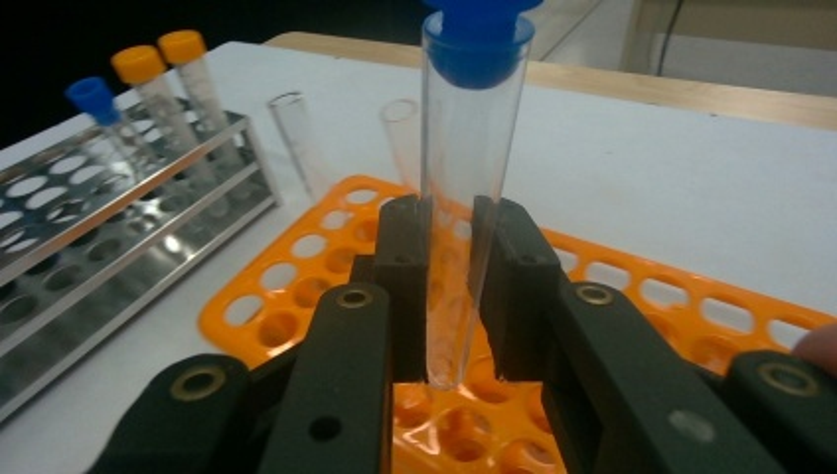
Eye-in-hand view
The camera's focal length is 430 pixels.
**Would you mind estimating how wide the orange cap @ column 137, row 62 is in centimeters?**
2.2 centimetres.

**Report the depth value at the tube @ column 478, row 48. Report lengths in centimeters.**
5.3 centimetres.

